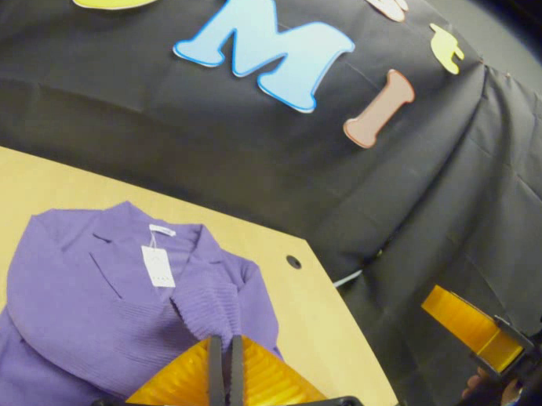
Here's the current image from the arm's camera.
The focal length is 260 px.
From where this photo was taken, how far away is the spot at <63, 285>?
a: 44.9 cm
b: 23.3 cm
b: 23.3 cm
From where this photo was taken, how far away is the spot at <104, 394>?
a: 24.1 cm
b: 8.8 cm
c: 14.6 cm
d: 39.9 cm
c: 14.6 cm
From where this photo was taken, how far away is the spot at <186, 170>?
a: 97.0 cm
b: 64.5 cm
b: 64.5 cm
From where this photo was taken, how far away is the spot at <314, 331>?
a: 26.1 cm
b: 49.0 cm
c: 7.4 cm
d: 13.9 cm
b: 49.0 cm
From where this photo was taken, how far away is the spot at <260, 266>?
a: 123.3 cm
b: 60.7 cm
b: 60.7 cm
From where this photo was taken, how far away is the spot at <380, 378>?
a: 27.1 cm
b: 44.5 cm
c: 16.5 cm
d: 10.1 cm
b: 44.5 cm
